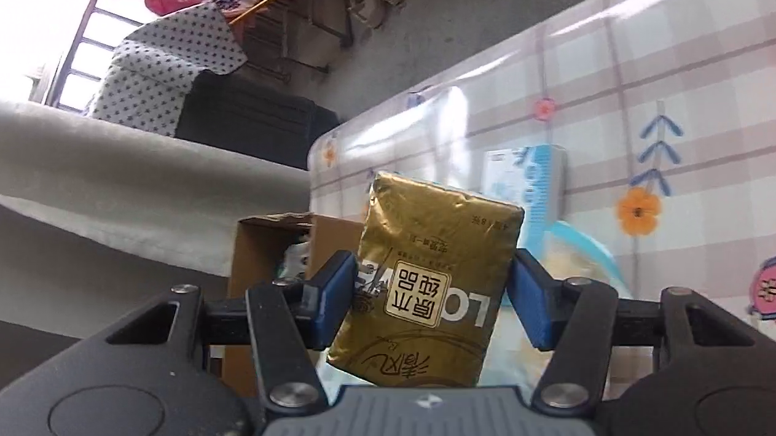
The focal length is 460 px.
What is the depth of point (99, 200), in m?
0.89
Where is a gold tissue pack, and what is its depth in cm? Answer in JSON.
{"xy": [426, 279], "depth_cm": 12.3}
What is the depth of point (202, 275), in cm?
99.9
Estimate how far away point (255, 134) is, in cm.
137.7
